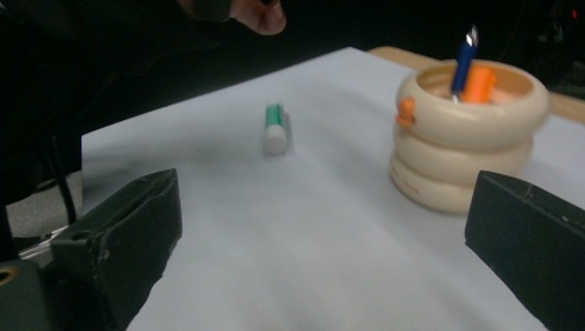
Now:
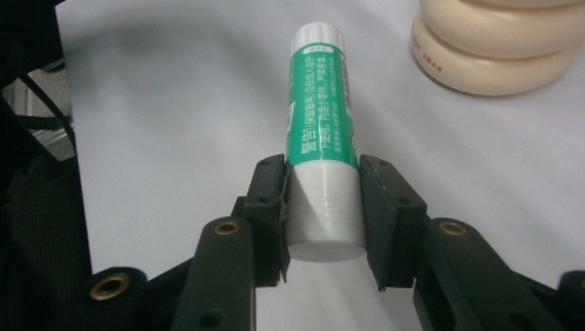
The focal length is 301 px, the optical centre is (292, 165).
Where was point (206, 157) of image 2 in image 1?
[217, 268]
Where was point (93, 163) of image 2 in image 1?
hidden
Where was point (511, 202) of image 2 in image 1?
[500, 303]
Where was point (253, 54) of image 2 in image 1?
[260, 179]
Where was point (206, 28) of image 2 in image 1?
[218, 158]
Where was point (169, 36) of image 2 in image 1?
[185, 163]
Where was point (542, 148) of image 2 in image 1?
hidden
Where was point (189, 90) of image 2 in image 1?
[202, 207]
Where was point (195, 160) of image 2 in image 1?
[206, 271]
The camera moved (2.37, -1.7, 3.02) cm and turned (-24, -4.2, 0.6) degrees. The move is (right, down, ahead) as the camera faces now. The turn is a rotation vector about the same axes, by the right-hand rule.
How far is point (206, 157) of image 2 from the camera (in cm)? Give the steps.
Same point in image 1: (217, 268)
Lens distortion: small
Without the rotation = (217, 268) rotated by (24, 4.2, -0.6) degrees = (244, 138)
Shift in x = 244 − 206 = 38 px
Pixels from centre = 244 − 292 = -48 px
Depth = (focal length × move right − pixels from centre × move ahead) / shift = (301 × 2.37 − (-48) × 3.02) / 38 = (713.37 − (-144.96)) / 38 = 858.33 / 38 = 22.6 cm
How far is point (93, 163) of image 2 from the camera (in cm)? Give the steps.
Same point in image 1: hidden, so can't triangulate
Depth ≈ 24.5 cm
